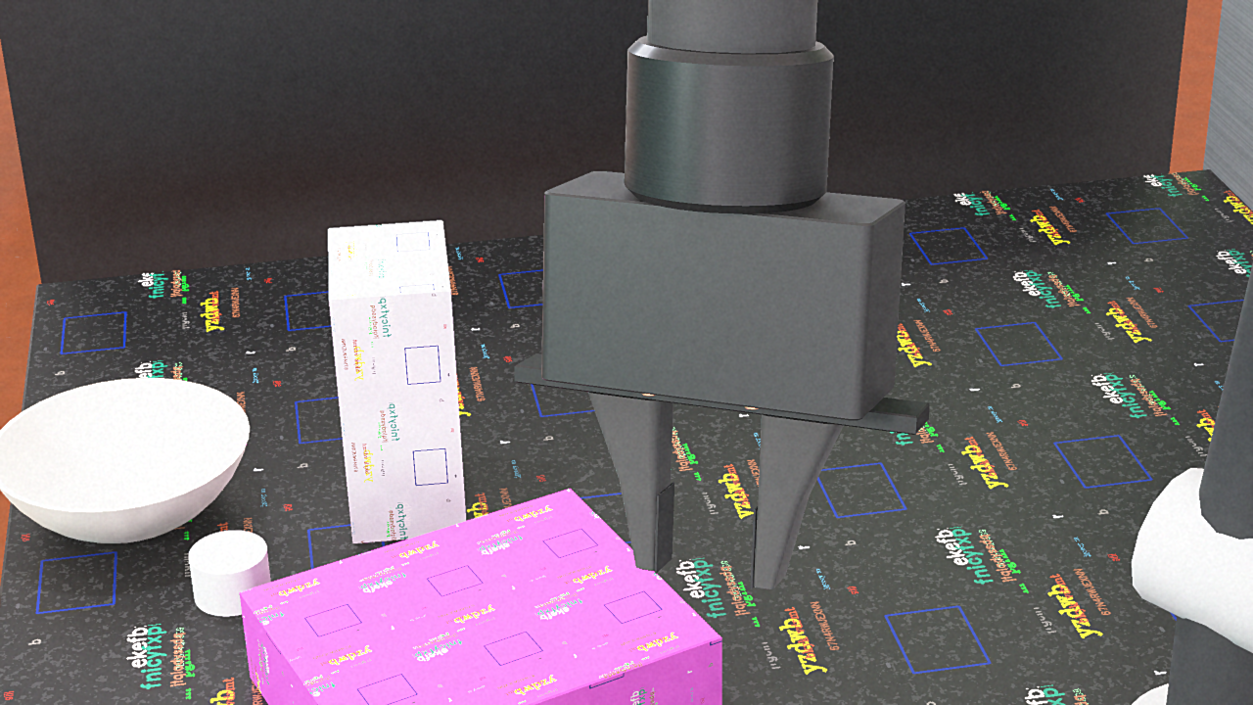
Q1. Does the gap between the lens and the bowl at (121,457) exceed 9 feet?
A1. No

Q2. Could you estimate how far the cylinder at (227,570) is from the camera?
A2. ~3.9 feet

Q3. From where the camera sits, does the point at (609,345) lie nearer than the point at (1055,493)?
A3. Yes

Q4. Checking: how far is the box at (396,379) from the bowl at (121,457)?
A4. ~0.7 feet

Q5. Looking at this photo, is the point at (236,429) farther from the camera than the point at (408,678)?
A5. Yes

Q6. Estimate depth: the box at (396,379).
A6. ~4.0 feet

